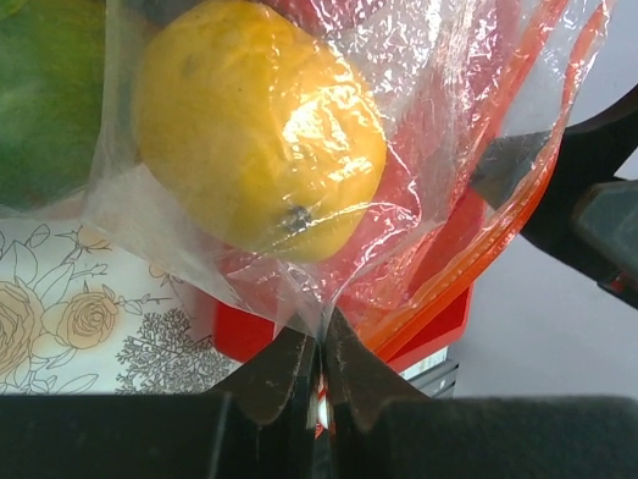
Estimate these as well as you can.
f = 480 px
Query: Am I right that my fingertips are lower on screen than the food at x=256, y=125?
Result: yes
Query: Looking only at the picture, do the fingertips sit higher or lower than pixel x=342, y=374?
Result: higher
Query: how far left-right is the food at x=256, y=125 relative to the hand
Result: left: 0.5 inches
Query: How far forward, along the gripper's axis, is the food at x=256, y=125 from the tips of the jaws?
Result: 0.2 inches
